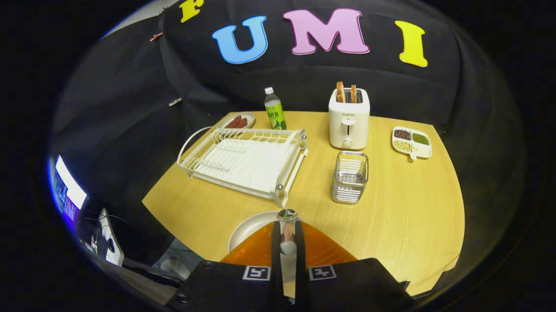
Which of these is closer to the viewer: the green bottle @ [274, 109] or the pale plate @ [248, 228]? Of the green bottle @ [274, 109] and the pale plate @ [248, 228], nearest the camera position is the pale plate.
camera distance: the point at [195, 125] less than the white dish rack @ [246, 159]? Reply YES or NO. NO.
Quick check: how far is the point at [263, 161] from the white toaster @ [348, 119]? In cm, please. The straight-line distance between the point at [263, 161] and the white toaster @ [348, 119] is 29.5cm.
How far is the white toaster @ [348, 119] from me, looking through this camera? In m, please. The distance between the lens and the white toaster @ [348, 119] is 0.401m.
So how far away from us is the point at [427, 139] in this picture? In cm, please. From the viewpoint of this photo, the point at [427, 139] is 38.1cm away.
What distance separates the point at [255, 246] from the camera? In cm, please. The point at [255, 246] lies at roughly 9.4cm from the camera.
